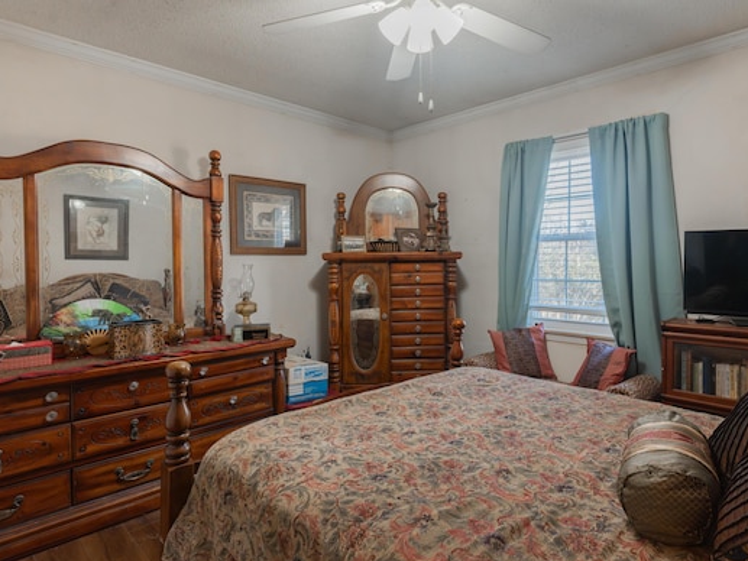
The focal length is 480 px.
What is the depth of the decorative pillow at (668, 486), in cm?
105.7
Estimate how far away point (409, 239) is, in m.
4.117
